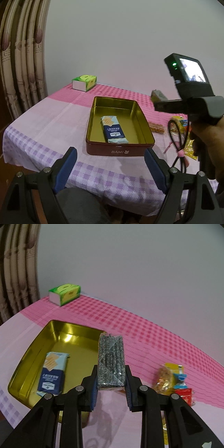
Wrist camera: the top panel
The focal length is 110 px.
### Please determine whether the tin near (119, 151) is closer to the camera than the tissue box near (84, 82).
Yes

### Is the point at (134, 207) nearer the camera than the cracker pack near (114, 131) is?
Yes

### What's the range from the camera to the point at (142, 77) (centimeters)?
61.8 centimeters

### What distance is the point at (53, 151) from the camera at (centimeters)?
24.1 centimeters

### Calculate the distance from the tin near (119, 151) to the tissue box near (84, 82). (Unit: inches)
16.8 inches

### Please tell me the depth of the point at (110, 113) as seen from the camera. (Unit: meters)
0.428 meters

